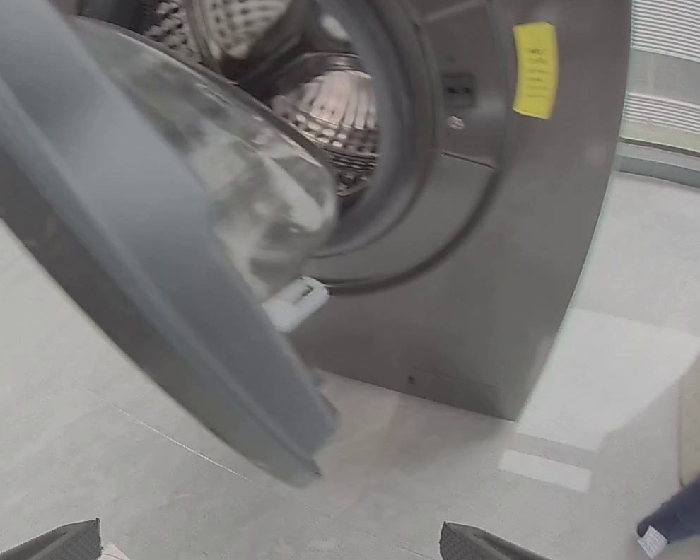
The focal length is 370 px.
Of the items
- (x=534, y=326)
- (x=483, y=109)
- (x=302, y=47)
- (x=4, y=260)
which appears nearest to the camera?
(x=483, y=109)

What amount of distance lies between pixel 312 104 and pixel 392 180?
0.365 metres

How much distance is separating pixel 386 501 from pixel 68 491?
671 mm

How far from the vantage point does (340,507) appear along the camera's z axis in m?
0.482

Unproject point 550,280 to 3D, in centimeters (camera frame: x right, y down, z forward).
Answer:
(16.8, -0.4, 30.3)

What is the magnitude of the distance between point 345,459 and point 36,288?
4.846 ft

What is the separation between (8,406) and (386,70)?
4.190ft

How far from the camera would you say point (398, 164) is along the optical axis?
28.5 cm

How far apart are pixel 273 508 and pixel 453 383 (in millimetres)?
332

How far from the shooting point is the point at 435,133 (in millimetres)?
255

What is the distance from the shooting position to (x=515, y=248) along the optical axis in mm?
295

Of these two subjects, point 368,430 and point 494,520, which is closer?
point 494,520

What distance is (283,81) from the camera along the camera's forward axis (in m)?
0.569

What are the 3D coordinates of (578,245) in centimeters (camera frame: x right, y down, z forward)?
(17.3, -3.0, 26.8)

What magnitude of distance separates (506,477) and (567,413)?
13.9 centimetres

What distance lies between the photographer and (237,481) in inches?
21.00

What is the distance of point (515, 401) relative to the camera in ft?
1.534

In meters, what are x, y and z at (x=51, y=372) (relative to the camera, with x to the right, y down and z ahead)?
(-0.859, 0.250, 0.820)

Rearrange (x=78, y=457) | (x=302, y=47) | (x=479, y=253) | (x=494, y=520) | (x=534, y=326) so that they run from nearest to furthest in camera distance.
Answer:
(x=479, y=253) → (x=534, y=326) → (x=494, y=520) → (x=302, y=47) → (x=78, y=457)

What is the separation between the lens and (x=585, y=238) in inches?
10.29

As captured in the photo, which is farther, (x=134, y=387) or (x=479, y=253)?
(x=134, y=387)

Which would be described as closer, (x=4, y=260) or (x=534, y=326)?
(x=534, y=326)

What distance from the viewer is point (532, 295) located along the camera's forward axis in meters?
0.322
